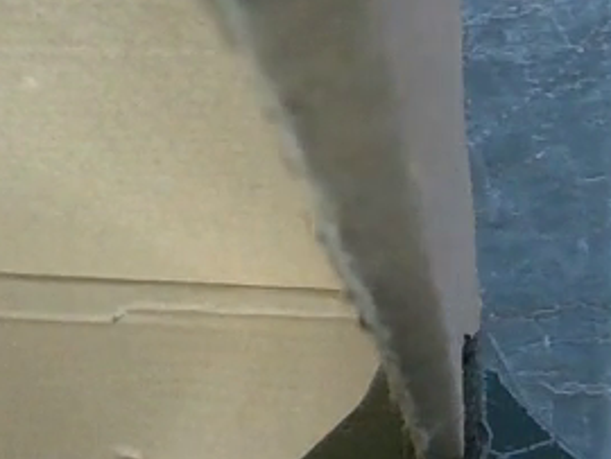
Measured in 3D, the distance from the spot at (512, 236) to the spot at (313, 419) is 6.2 in.
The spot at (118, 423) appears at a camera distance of 8.4 in.
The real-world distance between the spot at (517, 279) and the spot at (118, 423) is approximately 6.8 in.
